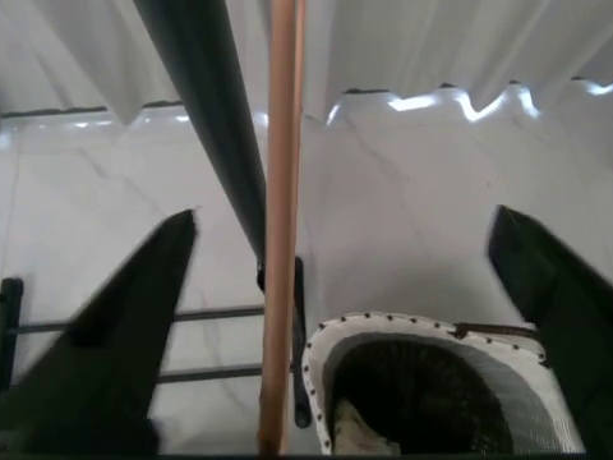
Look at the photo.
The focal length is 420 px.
Tell me the distance from the viewpoint to the surface at (314, 146). In centimetres, please.
120.7 centimeters
Tell me the distance from the viewpoint to the surface at (346, 304). In centimetres, please.
106.6 centimeters
Say how far the surface at (400, 358) is from the surface at (538, 86). In centimetres, please.
87.7 centimeters
what depth is the surface at (316, 24) at
In centimetres, please.
90.2 centimeters
What distance is the surface at (538, 86) from the camera at? In centimetres, please.
118.6 centimeters
